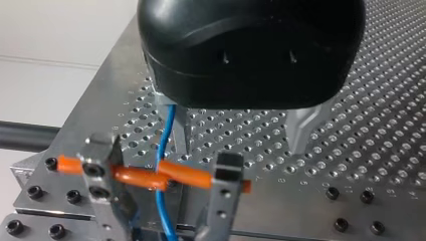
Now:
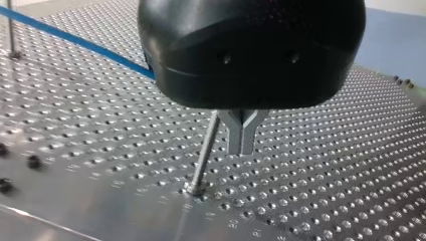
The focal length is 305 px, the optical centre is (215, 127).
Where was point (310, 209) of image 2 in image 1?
out of view
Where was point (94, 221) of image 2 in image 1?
out of view
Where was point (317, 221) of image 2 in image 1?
out of view
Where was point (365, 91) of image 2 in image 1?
out of view
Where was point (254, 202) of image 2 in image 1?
out of view
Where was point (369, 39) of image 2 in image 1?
out of view
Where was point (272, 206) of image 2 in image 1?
out of view
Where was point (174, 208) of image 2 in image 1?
out of view
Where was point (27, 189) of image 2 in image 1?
[388, 226]
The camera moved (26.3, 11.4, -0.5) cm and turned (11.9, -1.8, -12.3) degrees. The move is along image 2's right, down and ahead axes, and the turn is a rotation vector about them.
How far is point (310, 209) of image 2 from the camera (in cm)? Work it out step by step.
Match in image 1: out of view, so can't triangulate
Depth by eye: about 29.0 cm
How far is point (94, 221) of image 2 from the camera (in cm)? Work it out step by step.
Match in image 1: out of view, so can't triangulate
Depth by eye: about 21.9 cm
